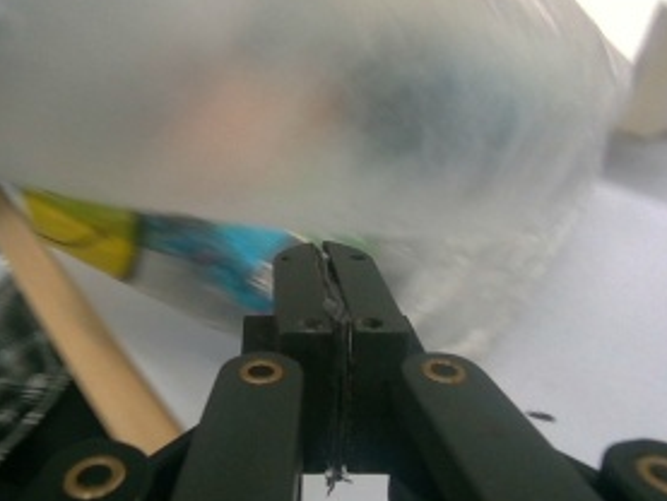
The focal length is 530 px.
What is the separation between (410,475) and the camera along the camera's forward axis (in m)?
0.071

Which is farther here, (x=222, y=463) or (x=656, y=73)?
(x=656, y=73)

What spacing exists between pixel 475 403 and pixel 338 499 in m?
0.162

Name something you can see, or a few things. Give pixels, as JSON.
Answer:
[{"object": "blurred bag", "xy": [246, 102]}]

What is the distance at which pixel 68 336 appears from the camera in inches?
12.08

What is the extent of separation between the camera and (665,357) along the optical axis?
22.2 cm

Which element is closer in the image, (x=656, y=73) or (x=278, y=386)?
(x=278, y=386)

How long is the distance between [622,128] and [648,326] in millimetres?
105

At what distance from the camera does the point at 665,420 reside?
210 mm

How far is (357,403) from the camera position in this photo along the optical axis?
0.261 feet

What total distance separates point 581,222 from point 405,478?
8.75 inches

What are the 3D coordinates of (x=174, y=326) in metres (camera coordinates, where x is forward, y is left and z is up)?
(0.275, 0.086, -0.041)

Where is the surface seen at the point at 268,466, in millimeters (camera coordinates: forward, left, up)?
(55, 7, -23)

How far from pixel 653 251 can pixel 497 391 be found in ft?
0.703

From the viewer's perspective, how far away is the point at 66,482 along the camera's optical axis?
51 millimetres

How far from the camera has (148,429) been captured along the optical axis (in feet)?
0.855

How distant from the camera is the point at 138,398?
10.73 inches

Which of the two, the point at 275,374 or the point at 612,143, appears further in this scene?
the point at 612,143
